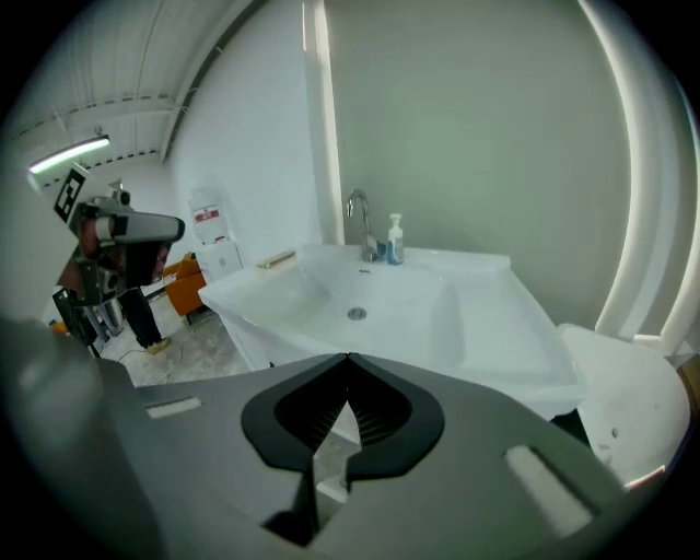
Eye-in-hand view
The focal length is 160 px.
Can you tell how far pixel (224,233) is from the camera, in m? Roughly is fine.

I'd say 1.19 m.

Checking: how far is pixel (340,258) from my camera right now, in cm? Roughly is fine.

I'd say 69 cm.

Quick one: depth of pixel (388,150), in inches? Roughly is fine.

Approximately 24 in.

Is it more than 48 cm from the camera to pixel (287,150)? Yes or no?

Yes

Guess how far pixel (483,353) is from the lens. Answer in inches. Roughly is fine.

It's about 9 in away.

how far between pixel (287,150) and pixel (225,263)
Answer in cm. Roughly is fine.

Approximately 105 cm.

